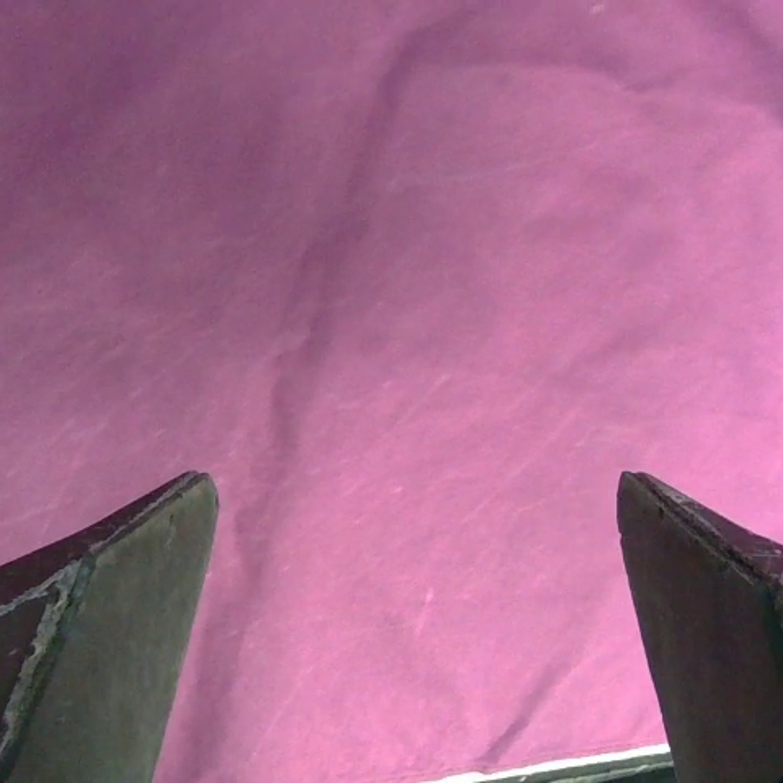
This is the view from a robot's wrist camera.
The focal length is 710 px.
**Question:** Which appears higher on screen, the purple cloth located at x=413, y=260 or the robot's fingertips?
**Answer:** the purple cloth located at x=413, y=260

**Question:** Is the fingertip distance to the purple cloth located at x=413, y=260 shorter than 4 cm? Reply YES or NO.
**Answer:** NO

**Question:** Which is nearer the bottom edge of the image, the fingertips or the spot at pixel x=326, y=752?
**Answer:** the spot at pixel x=326, y=752

